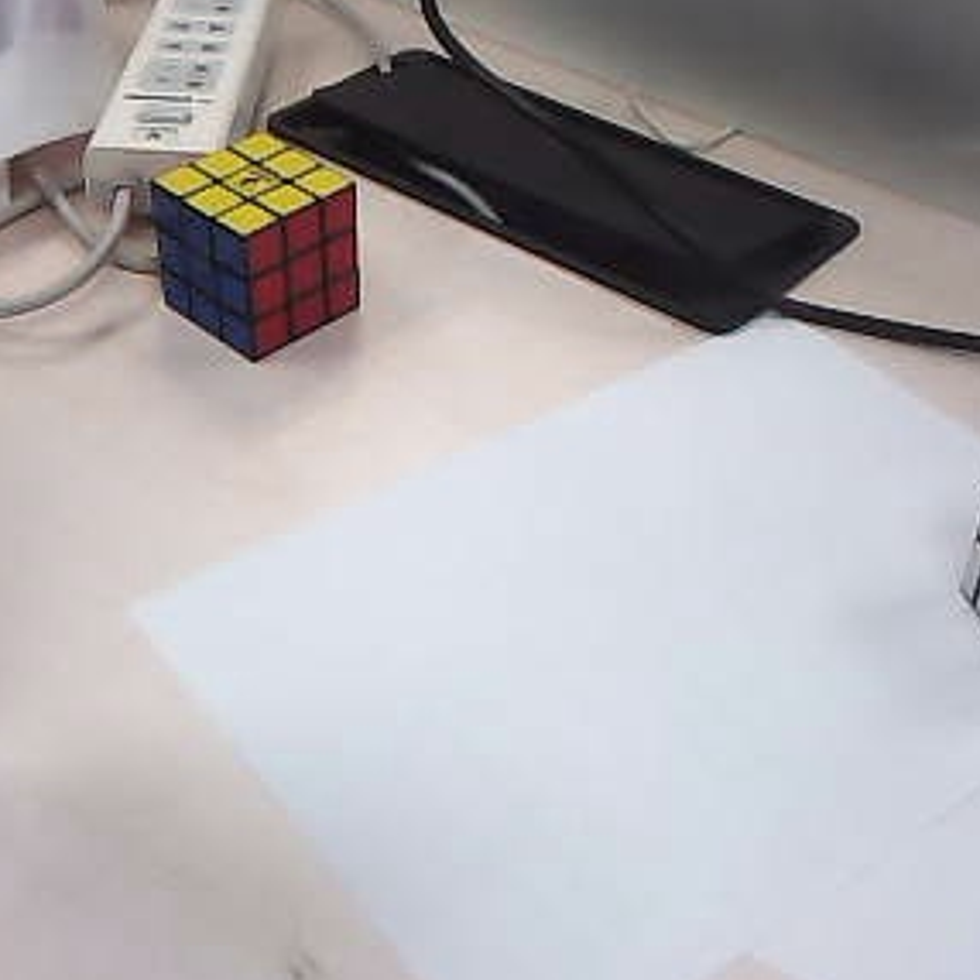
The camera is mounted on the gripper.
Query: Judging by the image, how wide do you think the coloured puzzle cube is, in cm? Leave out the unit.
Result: 8.7
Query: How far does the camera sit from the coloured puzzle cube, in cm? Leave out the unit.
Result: 58.1
